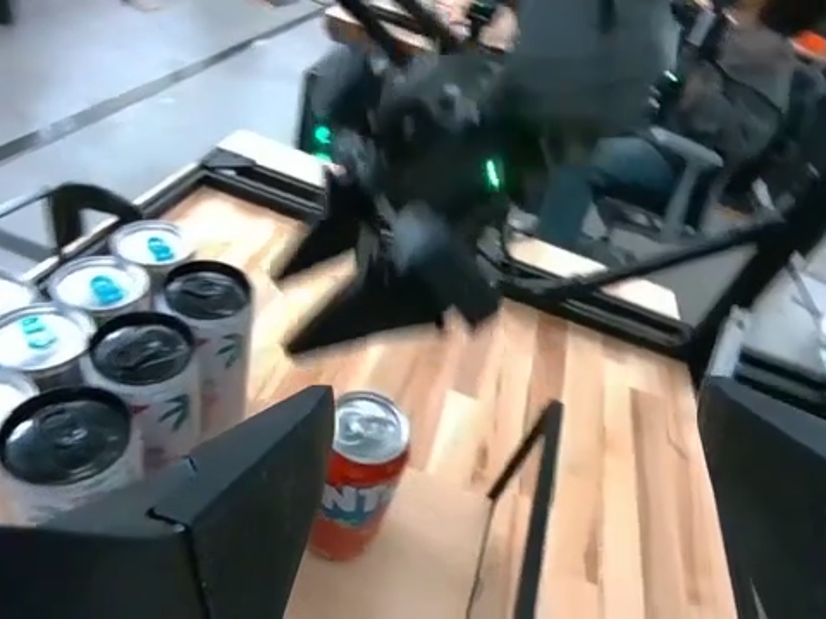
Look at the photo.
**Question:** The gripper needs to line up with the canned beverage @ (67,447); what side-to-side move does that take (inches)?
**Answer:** Close to 7.2 in left.

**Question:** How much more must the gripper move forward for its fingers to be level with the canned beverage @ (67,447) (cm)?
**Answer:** 11.5 cm in the pointing direction.

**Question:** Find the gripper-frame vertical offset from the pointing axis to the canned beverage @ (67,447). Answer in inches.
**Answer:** Shift 3.4 in down.

